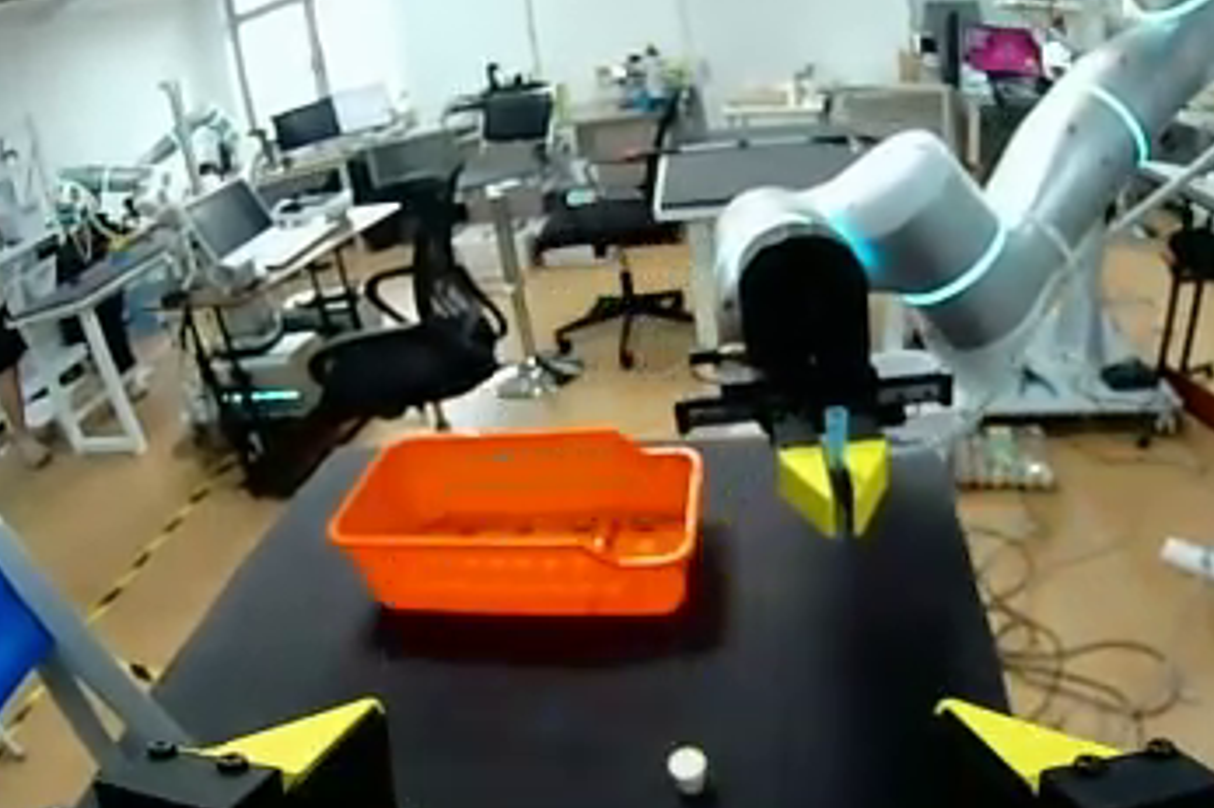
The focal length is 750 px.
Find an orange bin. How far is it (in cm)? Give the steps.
Location: (554, 519)
Edges: (334, 521), (697, 521)
Apparent size = 697 - 334 = 363 px
True size ≈ 31.6 cm
Distance = focal length * true size / apparent size = 750 * 31.6 / 363 = 65.3 cm
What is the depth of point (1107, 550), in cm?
157.6
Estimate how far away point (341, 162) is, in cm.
481.6
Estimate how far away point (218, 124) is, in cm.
270.3
